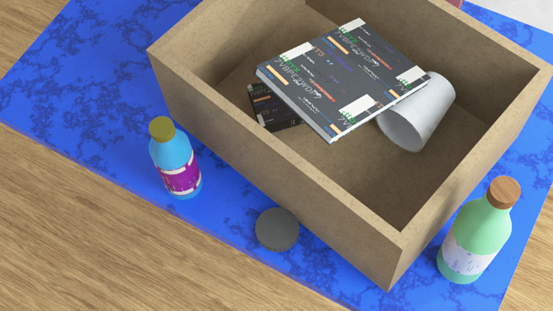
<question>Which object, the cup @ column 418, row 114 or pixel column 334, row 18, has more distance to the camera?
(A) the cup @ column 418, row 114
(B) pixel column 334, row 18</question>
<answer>B</answer>
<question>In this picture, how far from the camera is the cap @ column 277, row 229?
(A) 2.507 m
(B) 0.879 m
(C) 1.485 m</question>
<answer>B</answer>
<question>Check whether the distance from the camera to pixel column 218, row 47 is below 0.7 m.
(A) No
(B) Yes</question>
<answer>A</answer>
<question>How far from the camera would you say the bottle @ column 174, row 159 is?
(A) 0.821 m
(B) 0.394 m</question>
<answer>A</answer>
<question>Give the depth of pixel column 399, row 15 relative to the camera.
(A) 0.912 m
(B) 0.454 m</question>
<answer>A</answer>
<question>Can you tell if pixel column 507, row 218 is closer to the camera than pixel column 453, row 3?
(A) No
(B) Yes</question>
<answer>B</answer>
